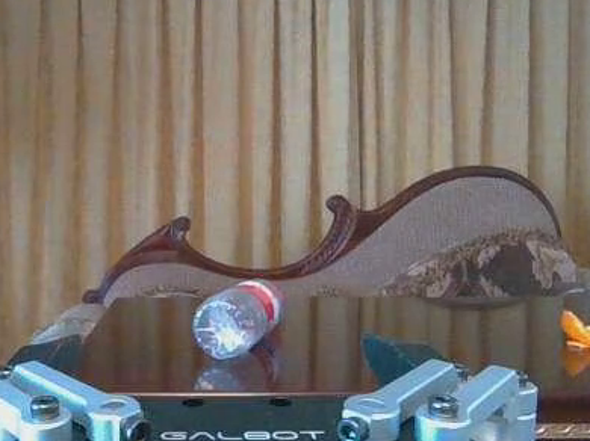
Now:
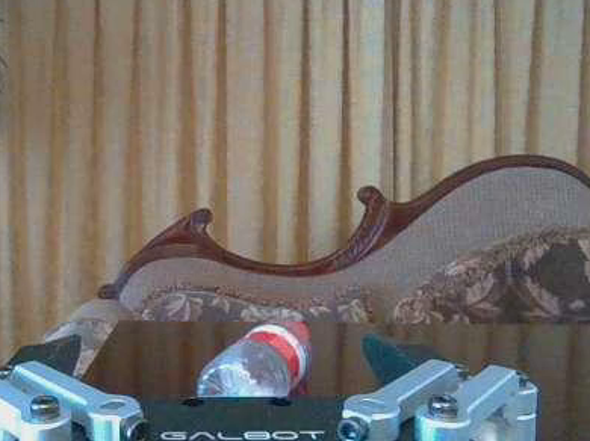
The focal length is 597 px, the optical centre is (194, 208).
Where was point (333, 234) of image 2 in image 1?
[304, 240]
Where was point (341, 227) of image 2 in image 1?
[311, 233]
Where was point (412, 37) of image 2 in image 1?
[375, 58]
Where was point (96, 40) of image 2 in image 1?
[78, 59]
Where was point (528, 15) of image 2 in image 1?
[481, 40]
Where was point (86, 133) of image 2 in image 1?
[69, 148]
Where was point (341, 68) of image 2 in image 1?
[310, 87]
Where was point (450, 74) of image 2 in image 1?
[410, 93]
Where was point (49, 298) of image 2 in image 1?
[32, 307]
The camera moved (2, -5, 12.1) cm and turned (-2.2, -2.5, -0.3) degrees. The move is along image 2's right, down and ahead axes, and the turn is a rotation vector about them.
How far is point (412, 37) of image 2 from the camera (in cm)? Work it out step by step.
Match in image 1: (375, 58)
Lens distortion: small
With the camera's turn undone = (375, 58) rotated by (2.2, 2.5, 0.3) degrees = (407, 32)
Shift in x = 407 - 412 = -5 px, too small to triangulate
Depth by eye ≈ 246.1 cm
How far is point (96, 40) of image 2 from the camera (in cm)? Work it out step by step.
Match in image 1: (78, 59)
Lens distortion: small
With the camera's turn undone = (78, 59) rotated by (2.2, 2.5, 0.3) degrees = (105, 35)
Shift in x = 105 - 96 = 9 px, too small to triangulate
Depth by eye ≈ 247.7 cm
